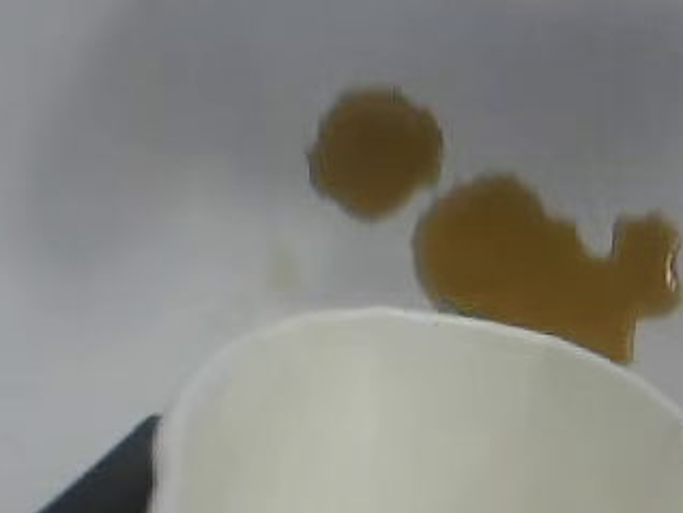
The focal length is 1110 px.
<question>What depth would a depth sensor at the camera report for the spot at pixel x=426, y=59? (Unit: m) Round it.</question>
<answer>0.24</answer>
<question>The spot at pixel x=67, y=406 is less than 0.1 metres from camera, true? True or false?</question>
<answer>False</answer>
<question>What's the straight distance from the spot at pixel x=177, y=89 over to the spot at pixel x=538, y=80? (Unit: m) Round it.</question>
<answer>0.08</answer>
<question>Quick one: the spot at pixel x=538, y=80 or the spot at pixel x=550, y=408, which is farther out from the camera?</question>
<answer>spot at pixel x=538, y=80</answer>
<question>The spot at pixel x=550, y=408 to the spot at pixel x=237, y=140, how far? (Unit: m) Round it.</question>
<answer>0.12</answer>
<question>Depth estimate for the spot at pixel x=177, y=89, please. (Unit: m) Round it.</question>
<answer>0.24</answer>
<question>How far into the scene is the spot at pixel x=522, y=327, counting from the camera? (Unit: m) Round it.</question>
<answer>0.22</answer>
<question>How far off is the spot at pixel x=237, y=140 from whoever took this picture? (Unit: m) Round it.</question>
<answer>0.24</answer>
